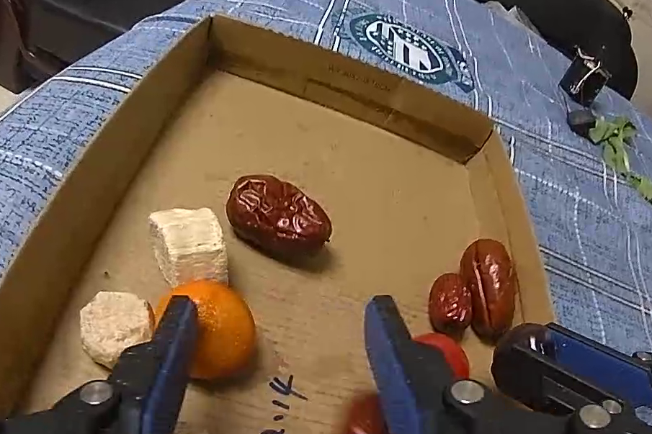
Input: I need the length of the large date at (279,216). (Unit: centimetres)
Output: 4.4 cm.
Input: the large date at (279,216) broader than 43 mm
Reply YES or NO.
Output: NO.
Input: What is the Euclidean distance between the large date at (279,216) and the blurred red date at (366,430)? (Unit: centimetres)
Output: 8.8 cm.
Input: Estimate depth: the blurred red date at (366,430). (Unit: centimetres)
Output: 13.1 cm.
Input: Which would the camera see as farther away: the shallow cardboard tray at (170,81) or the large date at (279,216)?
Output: The shallow cardboard tray.
